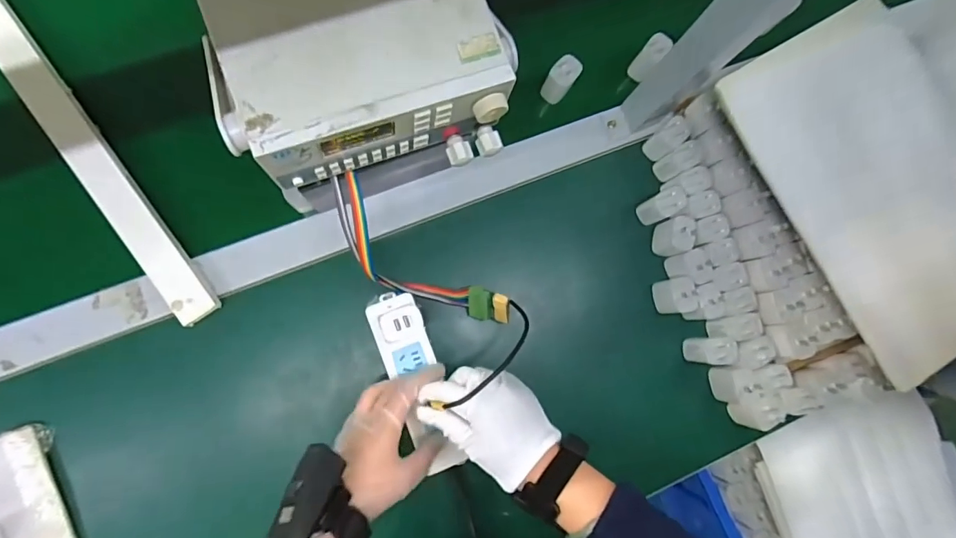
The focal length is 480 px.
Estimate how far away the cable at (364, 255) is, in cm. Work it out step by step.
Edges: (331, 179), (478, 318)
Actual size ≈ 21.7 cm
Apparent size = √((478 - 331)² + (318 - 179)²) = 202 px
Depth = focal length × actual size / apparent size = 480 × 21.7 / 202 = 51.6 cm
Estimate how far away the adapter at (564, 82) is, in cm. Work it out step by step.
Edges: (575, 57), (545, 100)
Actual size ≈ 6.7 cm
Apparent size = √((575 - 545)² + (100 - 57)²) = 52 px
Depth = focal length × actual size / apparent size = 480 × 6.7 / 52 = 61.8 cm
